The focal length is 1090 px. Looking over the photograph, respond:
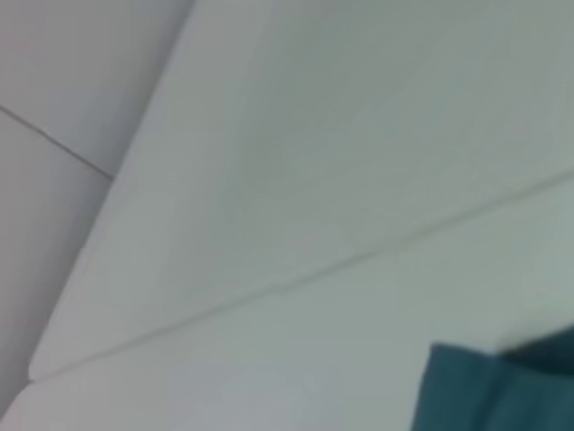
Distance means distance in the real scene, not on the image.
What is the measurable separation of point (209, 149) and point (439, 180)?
1.080ft

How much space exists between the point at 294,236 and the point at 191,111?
1.029 ft

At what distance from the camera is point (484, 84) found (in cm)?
55.8

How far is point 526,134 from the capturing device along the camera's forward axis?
50.1 centimetres

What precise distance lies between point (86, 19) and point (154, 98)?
9.9cm

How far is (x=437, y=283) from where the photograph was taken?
494mm

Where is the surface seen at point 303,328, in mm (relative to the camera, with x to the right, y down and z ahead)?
(8, 59, 574)

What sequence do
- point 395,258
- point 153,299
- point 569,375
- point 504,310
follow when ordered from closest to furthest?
point 569,375
point 504,310
point 395,258
point 153,299

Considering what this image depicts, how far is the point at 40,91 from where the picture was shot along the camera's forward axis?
1.010 metres

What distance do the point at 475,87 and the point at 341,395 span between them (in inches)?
6.89

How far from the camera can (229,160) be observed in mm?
796

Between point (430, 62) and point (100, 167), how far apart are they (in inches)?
18.91

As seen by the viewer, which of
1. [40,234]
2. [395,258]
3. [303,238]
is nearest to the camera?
[395,258]

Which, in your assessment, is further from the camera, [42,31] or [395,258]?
[42,31]

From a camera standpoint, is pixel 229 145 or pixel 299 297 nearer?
pixel 299 297

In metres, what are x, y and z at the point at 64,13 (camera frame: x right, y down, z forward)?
(-0.201, -0.184, 1.038)

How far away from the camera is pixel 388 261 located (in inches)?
21.29

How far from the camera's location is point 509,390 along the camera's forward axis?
0.370 m

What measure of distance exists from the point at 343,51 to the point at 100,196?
1.205 ft

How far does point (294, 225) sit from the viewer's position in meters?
0.651

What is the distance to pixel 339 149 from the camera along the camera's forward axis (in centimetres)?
65.5

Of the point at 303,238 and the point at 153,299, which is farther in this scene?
the point at 153,299

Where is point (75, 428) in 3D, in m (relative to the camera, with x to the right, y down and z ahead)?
(-0.140, 0.143, 0.757)
